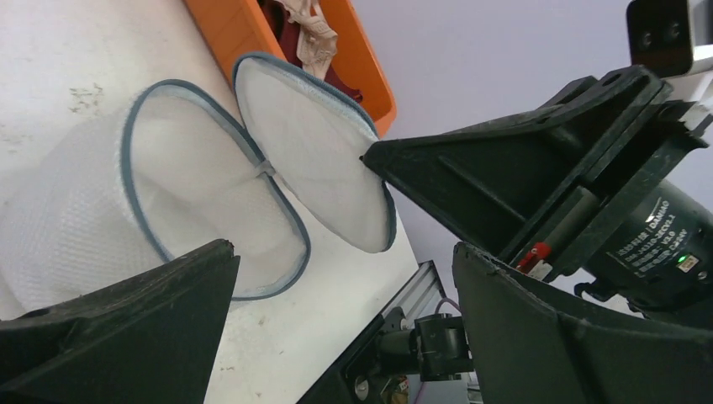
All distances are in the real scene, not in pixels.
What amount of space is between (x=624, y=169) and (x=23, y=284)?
1.106 ft

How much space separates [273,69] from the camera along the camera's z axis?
0.596 feet

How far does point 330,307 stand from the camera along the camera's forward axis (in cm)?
49.3

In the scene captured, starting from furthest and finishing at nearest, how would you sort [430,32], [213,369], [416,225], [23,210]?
[416,225]
[430,32]
[213,369]
[23,210]

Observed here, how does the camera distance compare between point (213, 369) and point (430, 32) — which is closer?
point (213, 369)

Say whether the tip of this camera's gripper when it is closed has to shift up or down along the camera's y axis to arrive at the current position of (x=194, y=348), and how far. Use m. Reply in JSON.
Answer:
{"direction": "down", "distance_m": 0.027}

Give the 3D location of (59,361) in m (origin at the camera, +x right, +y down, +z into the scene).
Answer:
(-0.050, 0.026, 0.061)

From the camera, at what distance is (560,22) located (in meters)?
0.602

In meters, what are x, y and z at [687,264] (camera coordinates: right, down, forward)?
(0.145, 0.025, 0.157)

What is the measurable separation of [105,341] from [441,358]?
44.4 cm

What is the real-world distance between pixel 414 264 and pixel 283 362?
1.337 feet

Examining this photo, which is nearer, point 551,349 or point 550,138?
point 551,349

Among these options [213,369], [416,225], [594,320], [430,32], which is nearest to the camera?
[594,320]

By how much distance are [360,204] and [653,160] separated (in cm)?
12.8

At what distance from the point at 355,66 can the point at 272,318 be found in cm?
42.2

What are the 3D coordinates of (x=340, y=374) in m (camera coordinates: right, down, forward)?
(-0.019, 0.215, 0.466)

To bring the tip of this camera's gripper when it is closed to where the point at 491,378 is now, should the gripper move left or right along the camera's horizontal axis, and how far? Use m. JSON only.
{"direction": "right", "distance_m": 0.045}

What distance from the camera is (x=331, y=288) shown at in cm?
50.8

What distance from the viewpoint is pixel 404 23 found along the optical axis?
2.357 feet

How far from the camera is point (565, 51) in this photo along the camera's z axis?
60.8 cm

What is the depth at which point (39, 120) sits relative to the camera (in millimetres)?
276

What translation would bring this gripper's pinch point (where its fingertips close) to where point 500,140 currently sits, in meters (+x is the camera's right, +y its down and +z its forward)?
(0.071, -0.047, 0.013)

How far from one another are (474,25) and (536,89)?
162mm

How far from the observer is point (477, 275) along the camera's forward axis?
11.7 centimetres

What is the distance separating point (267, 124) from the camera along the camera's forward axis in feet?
0.642

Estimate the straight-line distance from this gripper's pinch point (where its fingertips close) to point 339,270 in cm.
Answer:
39.2

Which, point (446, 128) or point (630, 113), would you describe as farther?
point (446, 128)
